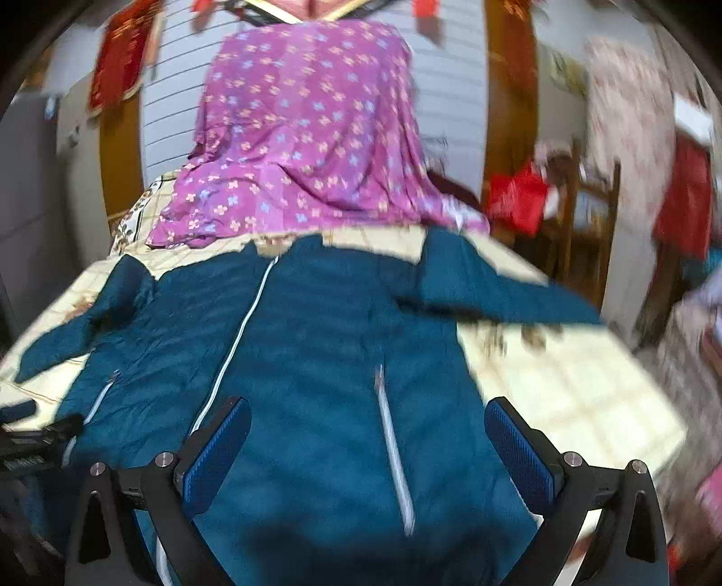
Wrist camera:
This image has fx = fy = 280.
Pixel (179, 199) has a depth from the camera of 77.2 centimetres.
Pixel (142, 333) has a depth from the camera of 32.3 centimetres.
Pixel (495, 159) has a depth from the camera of 115.9 centimetres.
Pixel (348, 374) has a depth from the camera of 27.9 centimetres.
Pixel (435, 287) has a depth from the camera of 37.3 centimetres.
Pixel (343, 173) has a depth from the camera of 100.1 centimetres.
